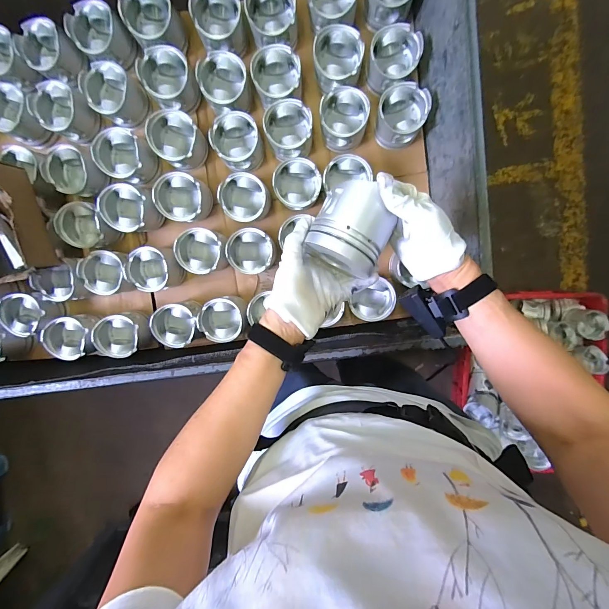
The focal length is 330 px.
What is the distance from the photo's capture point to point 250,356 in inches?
14.20

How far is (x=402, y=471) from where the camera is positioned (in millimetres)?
242

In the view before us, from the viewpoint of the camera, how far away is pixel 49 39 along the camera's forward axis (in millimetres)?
655

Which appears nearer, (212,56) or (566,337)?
(212,56)

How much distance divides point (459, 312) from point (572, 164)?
1.18m

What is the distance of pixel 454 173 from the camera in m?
0.60

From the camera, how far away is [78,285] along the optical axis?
69.4cm

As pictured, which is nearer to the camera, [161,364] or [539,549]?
[539,549]

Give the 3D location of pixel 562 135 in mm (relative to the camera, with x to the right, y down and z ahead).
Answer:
(894, -585, 1134)

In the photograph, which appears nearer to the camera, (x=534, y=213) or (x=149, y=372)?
(x=149, y=372)

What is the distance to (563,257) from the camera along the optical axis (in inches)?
47.30

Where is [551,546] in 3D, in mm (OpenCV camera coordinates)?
(128, 126, 170)

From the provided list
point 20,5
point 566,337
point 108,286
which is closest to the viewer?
point 108,286

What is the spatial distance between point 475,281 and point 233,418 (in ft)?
0.99

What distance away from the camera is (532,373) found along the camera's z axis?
1.071 ft

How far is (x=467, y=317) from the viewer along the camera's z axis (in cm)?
37.2

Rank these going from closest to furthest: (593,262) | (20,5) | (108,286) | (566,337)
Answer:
1. (108,286)
2. (20,5)
3. (566,337)
4. (593,262)

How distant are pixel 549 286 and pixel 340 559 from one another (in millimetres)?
1341

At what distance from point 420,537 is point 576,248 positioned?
54.53 inches

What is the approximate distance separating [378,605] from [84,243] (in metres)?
0.78

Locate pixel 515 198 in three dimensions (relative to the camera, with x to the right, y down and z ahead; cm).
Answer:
(76.6, -38.4, 118.8)

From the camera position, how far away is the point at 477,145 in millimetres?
524

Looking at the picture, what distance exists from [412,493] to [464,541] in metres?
0.04
